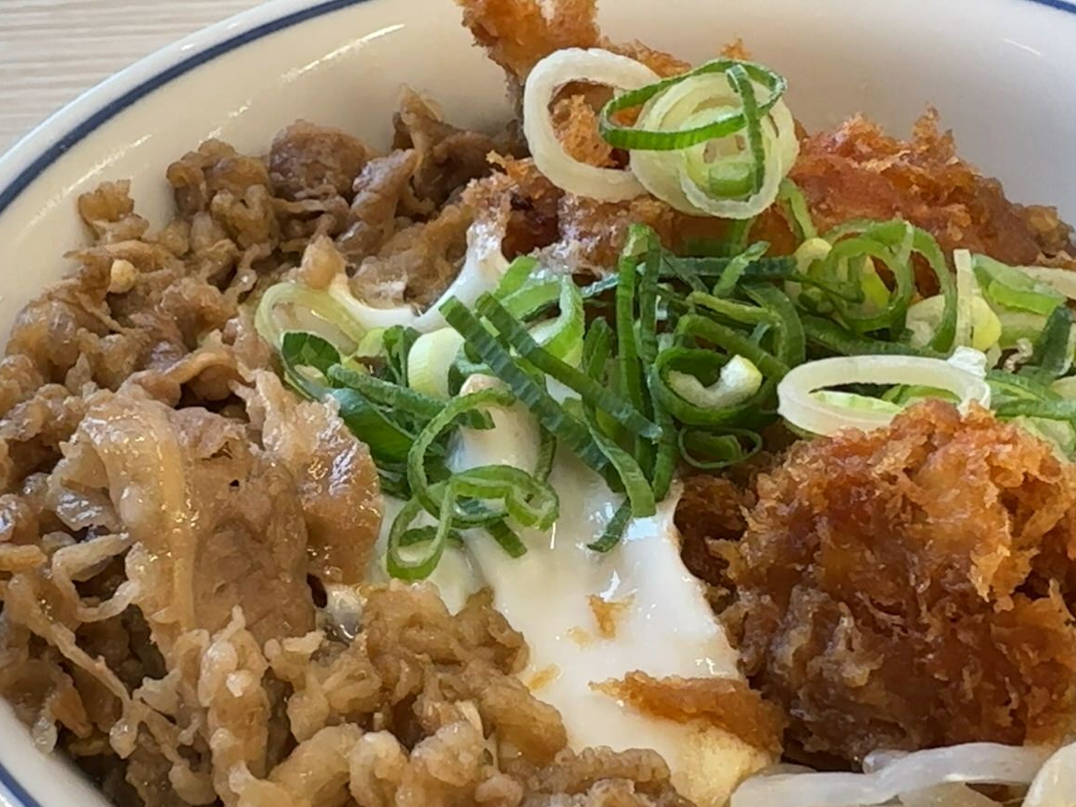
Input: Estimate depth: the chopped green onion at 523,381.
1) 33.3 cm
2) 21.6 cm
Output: 2
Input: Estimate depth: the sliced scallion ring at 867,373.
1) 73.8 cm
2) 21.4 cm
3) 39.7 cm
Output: 2
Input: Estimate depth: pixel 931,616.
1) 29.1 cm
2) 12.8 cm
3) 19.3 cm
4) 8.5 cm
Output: 3
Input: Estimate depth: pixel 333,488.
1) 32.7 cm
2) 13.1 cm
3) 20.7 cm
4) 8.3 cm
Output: 3
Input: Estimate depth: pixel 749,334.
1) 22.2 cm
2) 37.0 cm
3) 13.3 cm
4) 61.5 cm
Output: 1
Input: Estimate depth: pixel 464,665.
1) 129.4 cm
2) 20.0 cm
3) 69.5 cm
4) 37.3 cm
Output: 2
